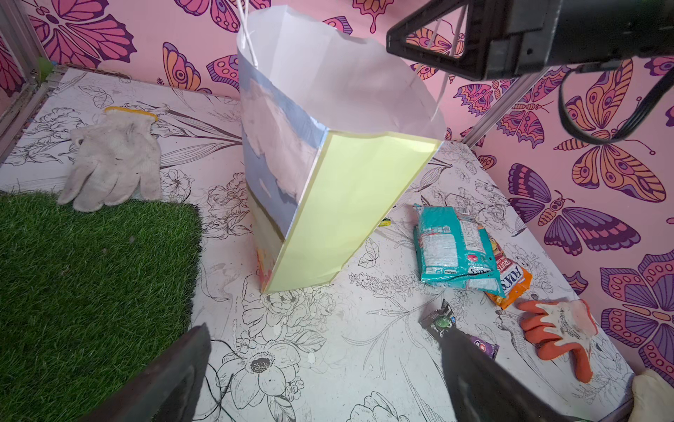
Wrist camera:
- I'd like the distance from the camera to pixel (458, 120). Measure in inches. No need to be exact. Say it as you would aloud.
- Thirty-four inches
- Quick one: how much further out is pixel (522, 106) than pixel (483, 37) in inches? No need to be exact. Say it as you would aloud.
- Twenty-five inches
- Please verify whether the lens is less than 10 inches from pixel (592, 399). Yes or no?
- No
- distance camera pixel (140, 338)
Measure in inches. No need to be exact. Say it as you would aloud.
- Ten inches
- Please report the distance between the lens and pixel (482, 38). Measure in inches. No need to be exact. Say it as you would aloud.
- Six inches
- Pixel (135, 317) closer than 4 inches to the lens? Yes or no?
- No
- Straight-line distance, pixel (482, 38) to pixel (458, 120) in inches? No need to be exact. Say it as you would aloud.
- Thirty-one inches
